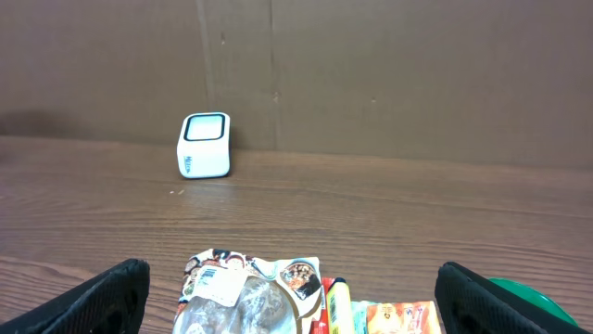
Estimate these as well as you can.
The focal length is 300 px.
- In the approach direction, what's the distance between the fingertips and the white barcode label at (x=219, y=281)?
- 5.6 in
- How far laterally do the gripper fingers have to travel to be aligned with the white barcode label at (x=219, y=281)?
- Left 2.8 in
- Which one, up or down in the camera frame, makes the tool point straight at the white barcode label at (x=219, y=281)?
- Down
